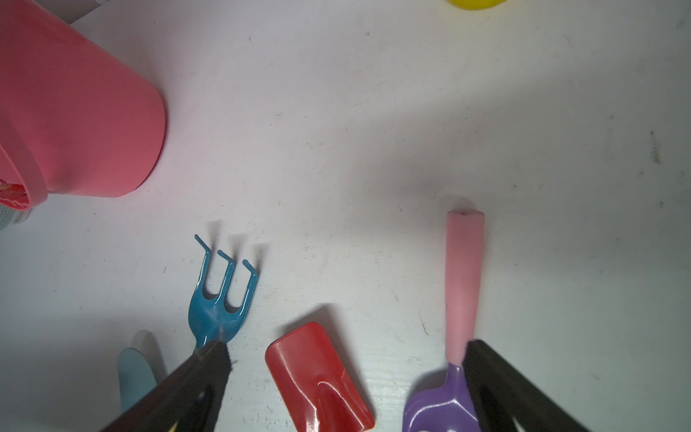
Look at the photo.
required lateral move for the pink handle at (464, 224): right
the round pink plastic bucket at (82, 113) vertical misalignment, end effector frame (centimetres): up by 6
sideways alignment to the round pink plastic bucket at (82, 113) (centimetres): left by 25
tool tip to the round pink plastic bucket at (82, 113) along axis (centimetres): 18
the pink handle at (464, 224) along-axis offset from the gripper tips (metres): 0.09
